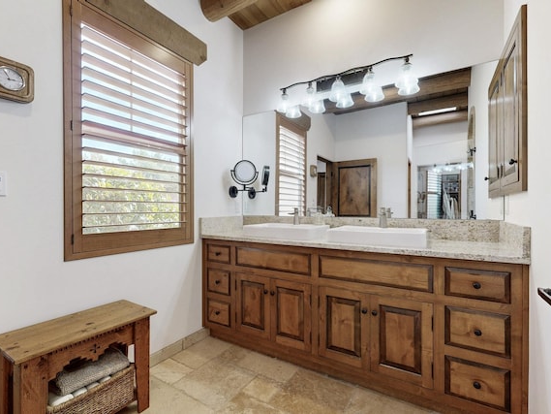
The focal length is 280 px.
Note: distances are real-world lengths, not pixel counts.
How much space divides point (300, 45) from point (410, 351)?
8.61ft

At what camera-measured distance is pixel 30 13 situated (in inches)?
55.4

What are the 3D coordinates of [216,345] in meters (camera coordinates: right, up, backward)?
(-0.50, -1.17, -2.34)

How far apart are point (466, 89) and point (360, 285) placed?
1637 mm

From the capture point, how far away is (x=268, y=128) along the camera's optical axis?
2.86 metres

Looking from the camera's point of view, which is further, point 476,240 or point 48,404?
point 476,240

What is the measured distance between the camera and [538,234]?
3.98ft

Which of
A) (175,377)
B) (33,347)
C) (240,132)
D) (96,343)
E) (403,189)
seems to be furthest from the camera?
(240,132)

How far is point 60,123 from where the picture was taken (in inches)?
59.5

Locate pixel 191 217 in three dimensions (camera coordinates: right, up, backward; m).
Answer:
(-0.71, -0.09, -2.33)

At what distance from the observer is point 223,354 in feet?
7.21

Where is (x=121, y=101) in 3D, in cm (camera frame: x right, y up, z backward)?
(-101, 69, -180)

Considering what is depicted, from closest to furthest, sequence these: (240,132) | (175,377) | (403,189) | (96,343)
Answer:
(96,343) < (175,377) < (403,189) < (240,132)

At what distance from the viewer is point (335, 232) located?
196 cm

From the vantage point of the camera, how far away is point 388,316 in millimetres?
1681

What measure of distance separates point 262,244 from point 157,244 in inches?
31.2

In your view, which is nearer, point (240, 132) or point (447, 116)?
point (447, 116)

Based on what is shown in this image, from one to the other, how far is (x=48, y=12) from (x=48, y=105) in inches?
19.9

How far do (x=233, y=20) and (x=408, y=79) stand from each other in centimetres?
182

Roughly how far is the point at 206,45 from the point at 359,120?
1.52 m

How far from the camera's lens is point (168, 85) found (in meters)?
2.12

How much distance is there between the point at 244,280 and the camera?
2.23 m

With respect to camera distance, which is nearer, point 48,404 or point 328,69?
point 48,404
